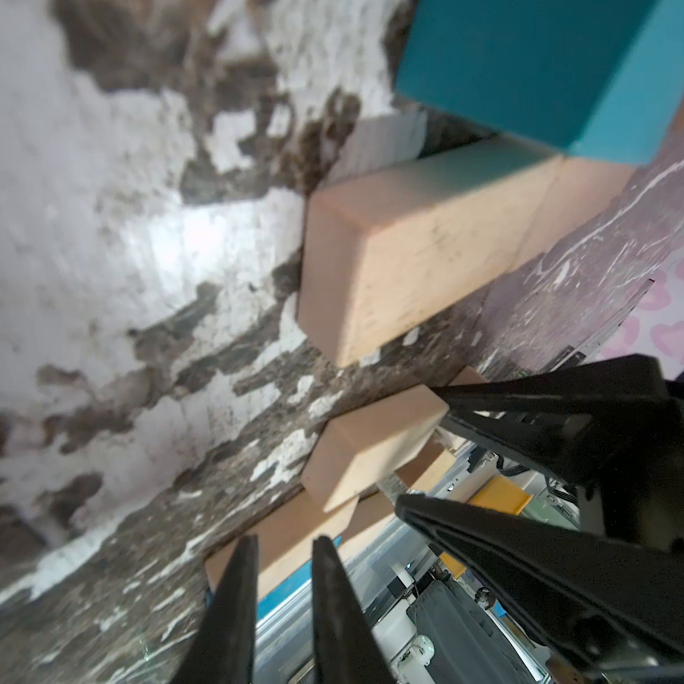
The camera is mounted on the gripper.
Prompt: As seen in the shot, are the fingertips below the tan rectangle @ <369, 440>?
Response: Yes.

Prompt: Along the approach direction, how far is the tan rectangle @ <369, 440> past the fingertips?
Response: Still 3.4 centimetres.

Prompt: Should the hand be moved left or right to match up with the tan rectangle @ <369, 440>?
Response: My answer: right.

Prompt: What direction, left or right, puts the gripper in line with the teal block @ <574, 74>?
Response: Right!

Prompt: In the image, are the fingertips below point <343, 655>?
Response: No.

